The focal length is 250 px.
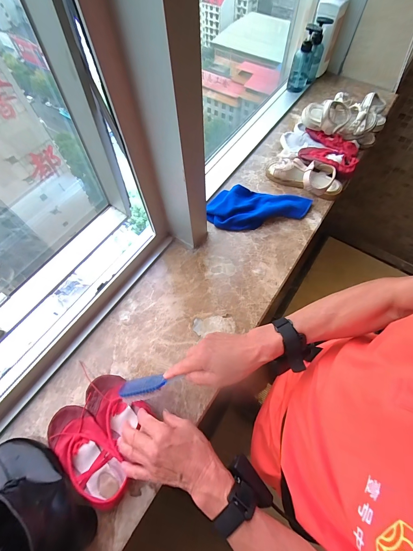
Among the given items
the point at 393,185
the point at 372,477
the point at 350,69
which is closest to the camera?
the point at 372,477

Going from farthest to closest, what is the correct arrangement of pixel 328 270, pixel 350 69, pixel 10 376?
pixel 328 270 → pixel 350 69 → pixel 10 376

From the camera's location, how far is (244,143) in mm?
1180

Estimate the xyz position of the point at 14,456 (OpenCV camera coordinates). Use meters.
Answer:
(-0.304, 0.287, 0.398)

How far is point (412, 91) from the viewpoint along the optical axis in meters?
0.923

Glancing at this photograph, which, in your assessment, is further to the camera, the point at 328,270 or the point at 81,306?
the point at 328,270

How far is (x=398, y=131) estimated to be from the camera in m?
1.019

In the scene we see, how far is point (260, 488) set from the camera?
1.185 feet

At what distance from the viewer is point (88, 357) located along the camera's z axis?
50.2 cm

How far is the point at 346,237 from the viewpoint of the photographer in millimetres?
1474

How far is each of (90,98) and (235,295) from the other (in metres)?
0.421

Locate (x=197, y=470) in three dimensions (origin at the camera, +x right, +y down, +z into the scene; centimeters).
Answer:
(-1.3, 26.6, 34.4)

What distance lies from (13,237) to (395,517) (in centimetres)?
71.3

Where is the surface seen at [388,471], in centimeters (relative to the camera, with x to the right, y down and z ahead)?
(14.6, 15.8, 20.2)

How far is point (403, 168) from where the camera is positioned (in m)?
1.110

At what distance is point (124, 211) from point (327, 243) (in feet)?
4.182

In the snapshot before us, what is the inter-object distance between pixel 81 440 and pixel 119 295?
270 millimetres

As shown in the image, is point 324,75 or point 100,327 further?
point 324,75

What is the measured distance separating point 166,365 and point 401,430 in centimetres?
37.9

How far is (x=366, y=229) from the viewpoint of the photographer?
4.581ft

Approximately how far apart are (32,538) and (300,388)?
0.379 metres

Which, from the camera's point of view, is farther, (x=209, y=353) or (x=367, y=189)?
(x=367, y=189)

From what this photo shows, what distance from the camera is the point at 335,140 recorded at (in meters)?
0.702
